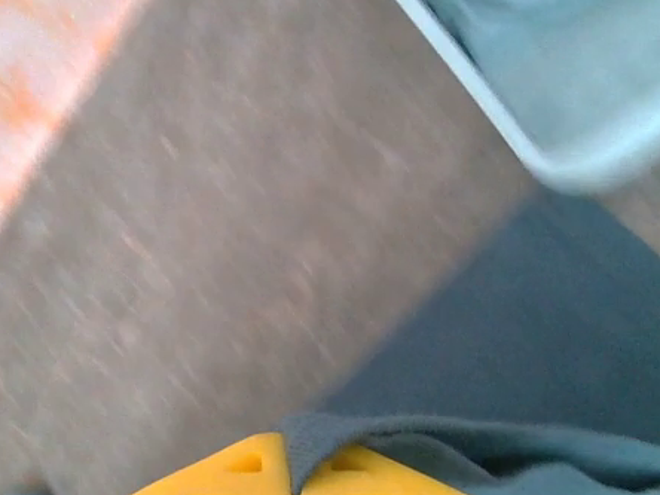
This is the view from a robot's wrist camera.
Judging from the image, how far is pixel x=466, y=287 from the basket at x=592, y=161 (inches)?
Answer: 4.3 inches.
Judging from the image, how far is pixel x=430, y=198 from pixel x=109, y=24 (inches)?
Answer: 10.0 inches.
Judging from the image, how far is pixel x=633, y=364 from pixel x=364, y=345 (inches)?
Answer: 4.7 inches.
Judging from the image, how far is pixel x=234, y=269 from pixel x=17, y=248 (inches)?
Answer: 7.8 inches.
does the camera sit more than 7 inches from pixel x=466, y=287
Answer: Yes.
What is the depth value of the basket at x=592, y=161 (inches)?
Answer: 7.1 inches.
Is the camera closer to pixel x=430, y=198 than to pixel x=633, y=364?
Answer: No.
